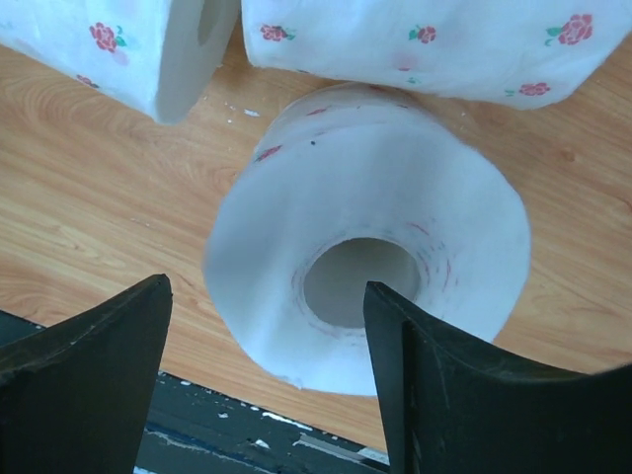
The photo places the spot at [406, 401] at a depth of 3.8 inches.
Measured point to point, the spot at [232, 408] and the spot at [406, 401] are 10.8 inches apart.
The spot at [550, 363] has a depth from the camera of 12.2 inches.
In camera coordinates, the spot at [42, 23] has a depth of 5.1 inches.
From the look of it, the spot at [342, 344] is 6.2 inches from the camera.
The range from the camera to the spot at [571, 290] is 11.2 inches.
